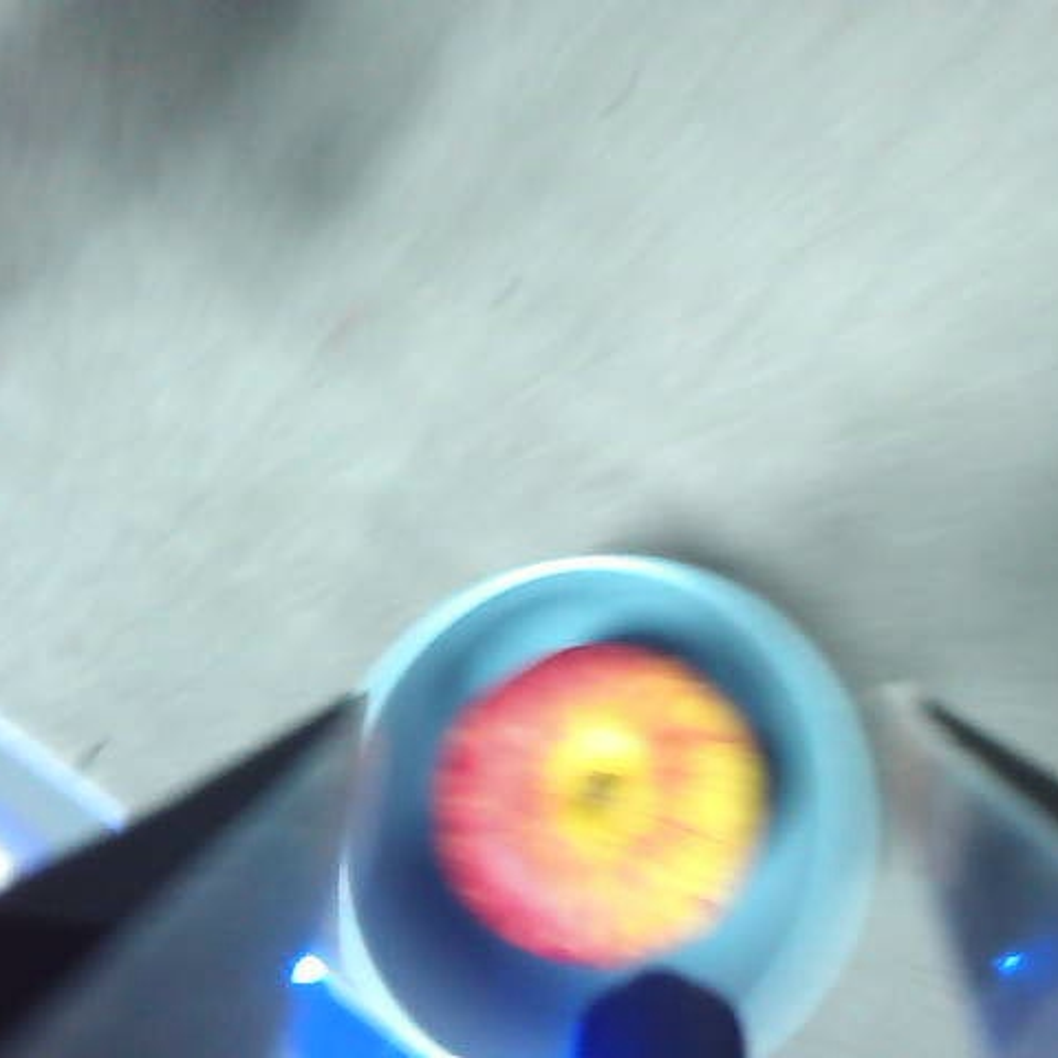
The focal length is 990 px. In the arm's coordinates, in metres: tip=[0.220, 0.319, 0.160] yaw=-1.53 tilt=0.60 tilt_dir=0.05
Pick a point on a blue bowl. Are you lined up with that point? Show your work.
Blue bowl: pixel (448, 990)
Going straight down, the gripper lands at: (642, 731)
Gap right in the picture ≈ -0.043 m
Gap up in the picture ≈ -0.059 m
Picture right, in the arm's axes = (cos(yaw), sin(yaw)) = (cos(-1.53), sin(-1.53)) = (0.041, -0.999)
Picture up, in the arm's axes = (-sin(yaw), cos(yaw)) = (0.999, 0.041)
Move = gap right * picture right + gap up * picture up = -0.043 * (0.041, -0.999) + (-0.059) * (0.999, 0.041) = (-0.061, 0.041) m
Target = tip + move = (0.220, 0.319) + (-0.061, 0.041) = (0.159, 0.360) m
Distance to move = sqrt((-0.061)^2 + 0.041^2) = 0.073 m
Lined up (within 0.02 m)? 0.073 >= 0.02, so no
